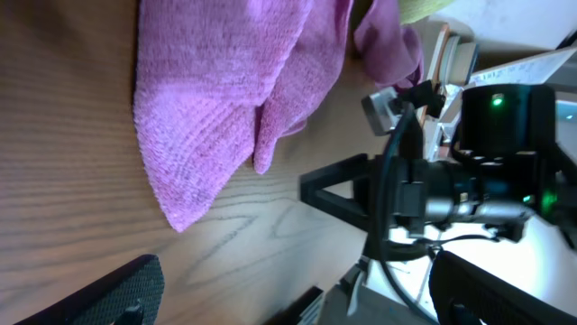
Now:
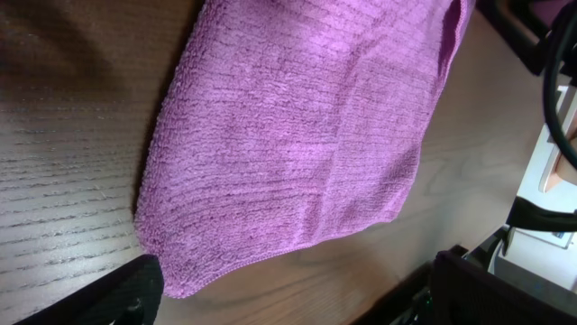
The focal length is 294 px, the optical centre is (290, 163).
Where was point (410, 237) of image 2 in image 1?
[256, 288]
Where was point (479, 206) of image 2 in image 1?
[333, 245]
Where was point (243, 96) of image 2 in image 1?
out of view
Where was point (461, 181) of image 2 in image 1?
[312, 222]
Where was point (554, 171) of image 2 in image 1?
hidden
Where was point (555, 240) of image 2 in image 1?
[402, 268]
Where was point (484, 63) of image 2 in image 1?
[328, 107]
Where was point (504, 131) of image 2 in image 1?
hidden
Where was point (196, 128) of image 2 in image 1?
out of view
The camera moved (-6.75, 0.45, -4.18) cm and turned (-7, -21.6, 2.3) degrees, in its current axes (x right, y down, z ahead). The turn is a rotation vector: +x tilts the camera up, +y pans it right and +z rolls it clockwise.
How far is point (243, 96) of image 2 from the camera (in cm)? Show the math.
Match in image 1: out of view, so can't triangulate
Depth by eye ≈ 18.0 cm
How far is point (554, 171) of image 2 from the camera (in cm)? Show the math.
Match in image 1: hidden, so can't triangulate
Depth by eye ≈ 100.5 cm
